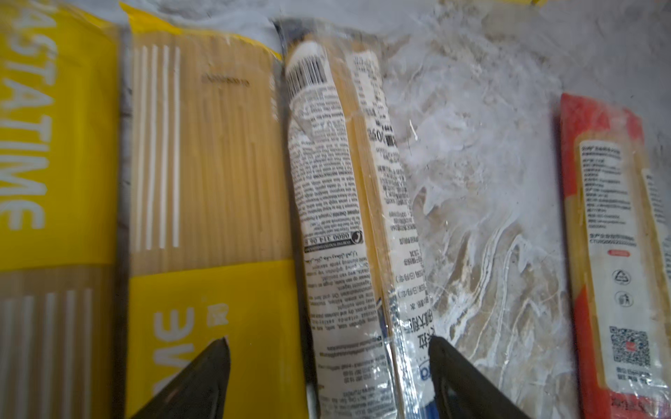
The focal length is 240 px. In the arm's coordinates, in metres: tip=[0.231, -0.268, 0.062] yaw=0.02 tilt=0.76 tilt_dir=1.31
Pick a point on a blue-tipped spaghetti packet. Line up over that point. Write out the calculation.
Blue-tipped spaghetti packet: pixel (337, 203)
Going straight down, the gripper lands at: (312, 339)
Error right in the picture ≈ 0.011 m
Error up in the picture ≈ 0.069 m
Picture right, in the arm's axes = (cos(yaw), sin(yaw)) = (cos(0.02), sin(0.02)) = (1.000, 0.020)
Picture up, in the arm's axes = (-sin(yaw), cos(yaw)) = (-0.020, 1.000)
Move = error right × picture right + error up × picture up = 0.011 × (1.000, 0.020) + 0.069 × (-0.020, 1.000) = (0.010, 0.069) m
Goal = tip + move = (0.231, -0.268) + (0.010, 0.069) = (0.241, -0.199) m
Length of the move = √(0.010² + 0.069²) = 0.070 m
Lined up before moving (within 0.02 m)? 0.070 ≥ 0.02, so no
